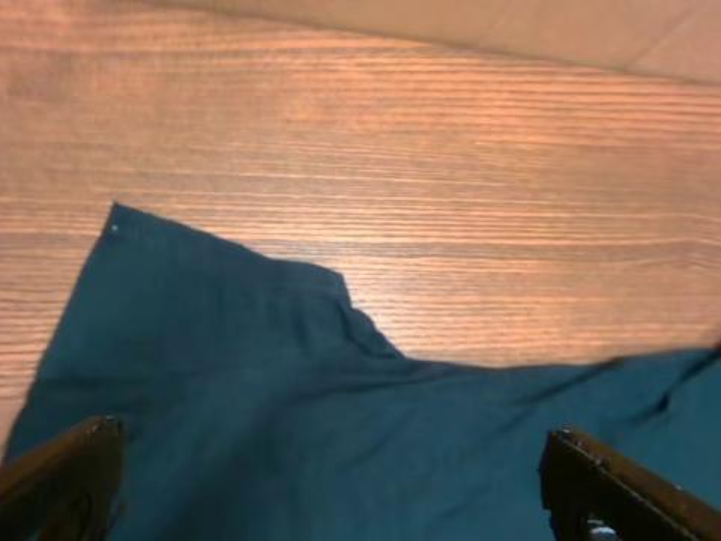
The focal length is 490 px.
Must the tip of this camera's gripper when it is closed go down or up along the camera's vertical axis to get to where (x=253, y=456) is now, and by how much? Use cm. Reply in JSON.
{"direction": "down", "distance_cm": 6.7}

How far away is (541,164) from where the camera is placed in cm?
37.5

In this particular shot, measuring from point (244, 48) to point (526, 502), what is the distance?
34.4 centimetres

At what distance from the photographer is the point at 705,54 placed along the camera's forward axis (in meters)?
0.421

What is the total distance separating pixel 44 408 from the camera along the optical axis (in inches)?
9.34

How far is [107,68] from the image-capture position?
29.6cm

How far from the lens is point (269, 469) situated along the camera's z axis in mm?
262

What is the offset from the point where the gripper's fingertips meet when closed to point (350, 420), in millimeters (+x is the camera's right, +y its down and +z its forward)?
(0, 52, 186)

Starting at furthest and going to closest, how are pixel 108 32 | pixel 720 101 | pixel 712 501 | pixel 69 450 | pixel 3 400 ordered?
pixel 720 101 > pixel 712 501 > pixel 108 32 > pixel 3 400 > pixel 69 450

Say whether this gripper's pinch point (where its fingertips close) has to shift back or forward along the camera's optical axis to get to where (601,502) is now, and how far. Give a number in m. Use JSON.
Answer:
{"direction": "back", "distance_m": 0.017}

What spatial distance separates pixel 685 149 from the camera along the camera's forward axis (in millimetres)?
425

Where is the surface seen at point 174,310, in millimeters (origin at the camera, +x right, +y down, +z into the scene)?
(-104, 22, 269)

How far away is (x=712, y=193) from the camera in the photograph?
0.421 metres

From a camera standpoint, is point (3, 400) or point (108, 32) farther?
point (108, 32)

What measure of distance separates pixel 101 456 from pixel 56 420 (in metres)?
0.190

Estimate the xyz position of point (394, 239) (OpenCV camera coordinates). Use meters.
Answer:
(0.022, -0.020, 0.322)

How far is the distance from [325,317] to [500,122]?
8.16 inches

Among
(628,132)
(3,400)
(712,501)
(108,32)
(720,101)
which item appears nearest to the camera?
(3,400)

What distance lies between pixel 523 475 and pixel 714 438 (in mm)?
155

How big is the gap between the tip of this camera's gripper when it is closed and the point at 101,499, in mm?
43

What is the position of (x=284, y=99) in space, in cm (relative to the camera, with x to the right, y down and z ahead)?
(-5.1, -11.5, 32.6)

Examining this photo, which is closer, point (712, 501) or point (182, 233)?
point (182, 233)

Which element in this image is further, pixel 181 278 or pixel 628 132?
pixel 628 132

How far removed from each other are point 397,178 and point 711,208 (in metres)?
0.277

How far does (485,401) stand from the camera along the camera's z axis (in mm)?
310

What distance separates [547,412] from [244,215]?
230 millimetres

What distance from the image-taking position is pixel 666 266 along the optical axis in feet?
1.259
